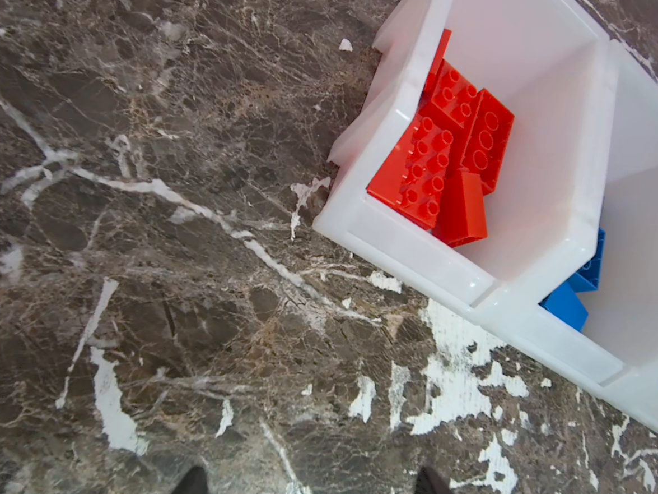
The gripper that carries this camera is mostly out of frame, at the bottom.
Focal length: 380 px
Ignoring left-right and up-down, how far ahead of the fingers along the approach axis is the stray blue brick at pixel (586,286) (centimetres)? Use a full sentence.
To be level with the stray blue brick at pixel (586,286), the gripper must still advance 18.2 centimetres.
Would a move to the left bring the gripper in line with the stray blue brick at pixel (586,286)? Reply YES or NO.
NO
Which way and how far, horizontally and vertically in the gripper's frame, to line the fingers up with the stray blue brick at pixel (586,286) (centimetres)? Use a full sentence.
The gripper should go 20.8 centimetres to the right and 4.6 centimetres down.
